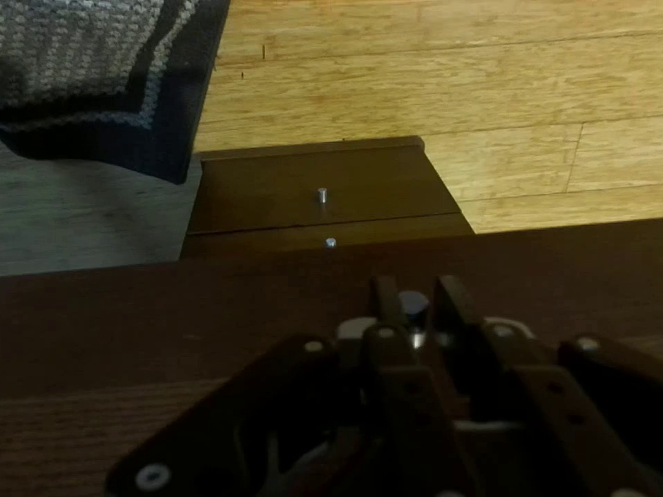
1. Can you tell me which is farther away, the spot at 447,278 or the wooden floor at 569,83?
The wooden floor at 569,83
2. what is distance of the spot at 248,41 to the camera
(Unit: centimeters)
About 70.3 cm
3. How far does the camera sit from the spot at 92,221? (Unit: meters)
About 0.866 m
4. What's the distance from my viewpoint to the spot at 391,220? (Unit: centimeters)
About 60.5 cm
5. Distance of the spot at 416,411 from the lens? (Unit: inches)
About 3.6 in
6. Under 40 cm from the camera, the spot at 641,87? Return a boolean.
False
